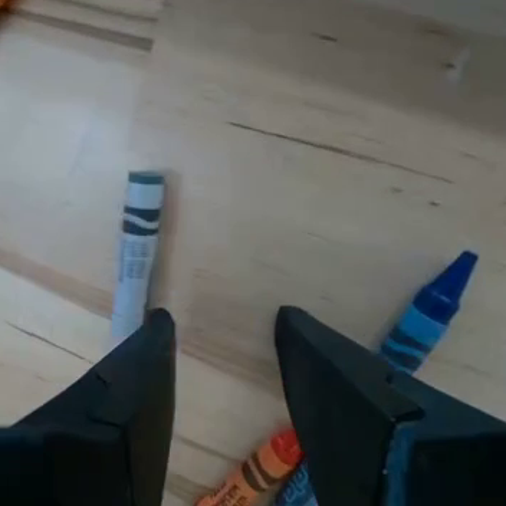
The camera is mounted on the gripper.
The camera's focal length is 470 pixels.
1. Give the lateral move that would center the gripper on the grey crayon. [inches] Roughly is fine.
1 inch to the left
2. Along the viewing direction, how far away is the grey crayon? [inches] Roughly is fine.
approx. 4 inches
